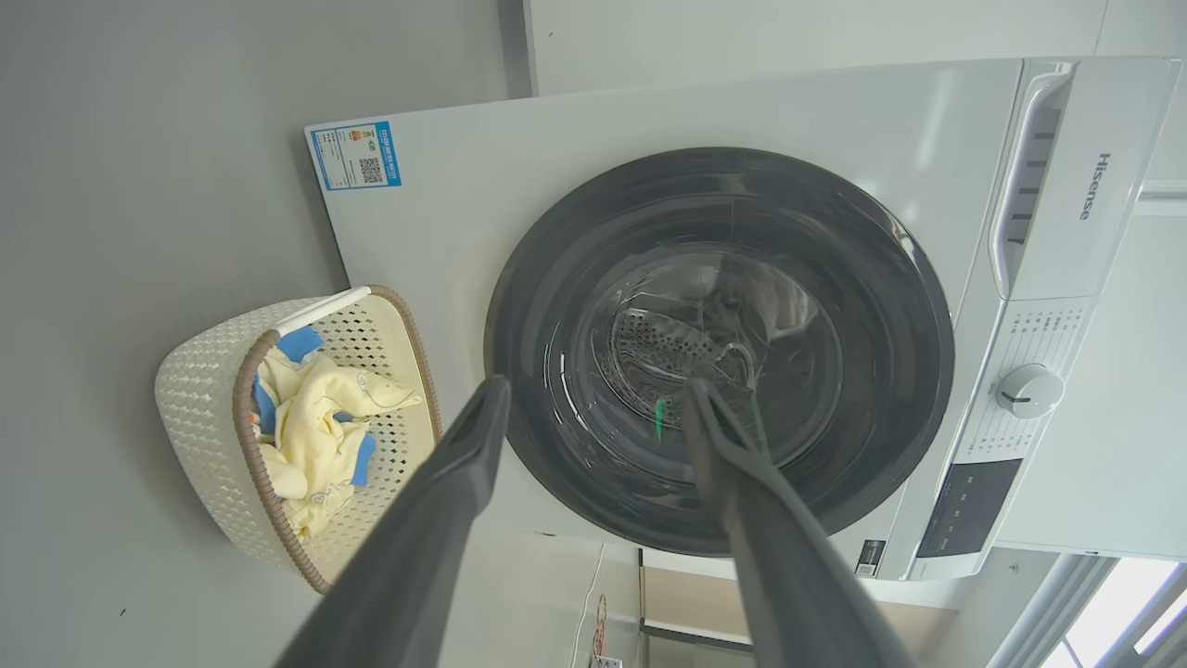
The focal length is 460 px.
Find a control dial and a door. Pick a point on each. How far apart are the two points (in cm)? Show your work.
Control dial: pixel (1029, 391), depth ≈ 44.8 cm
Door: pixel (575, 240), depth ≈ 45.0 cm
Difference in the image plane ≈ 48.7 cm
Depth difference = 45.0 - 44.8 = 0.2 cm
Distance = √(difference in the image plane² + depth difference²) = √(48.7² + 0.2²) = 48.7 cm
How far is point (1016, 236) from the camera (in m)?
0.40
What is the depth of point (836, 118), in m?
0.39
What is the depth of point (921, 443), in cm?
46.2
